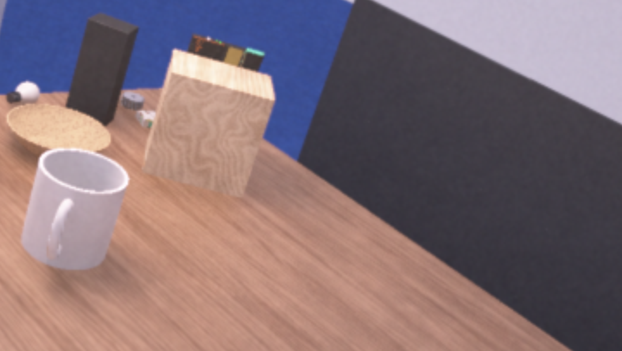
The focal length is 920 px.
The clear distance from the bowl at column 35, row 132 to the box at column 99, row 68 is 44 mm.
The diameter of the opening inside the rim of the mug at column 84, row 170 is 78 mm.
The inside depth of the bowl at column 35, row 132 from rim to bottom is 27 mm.
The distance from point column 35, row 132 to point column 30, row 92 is 78 mm.
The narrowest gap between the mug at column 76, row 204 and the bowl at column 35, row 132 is 99 mm.
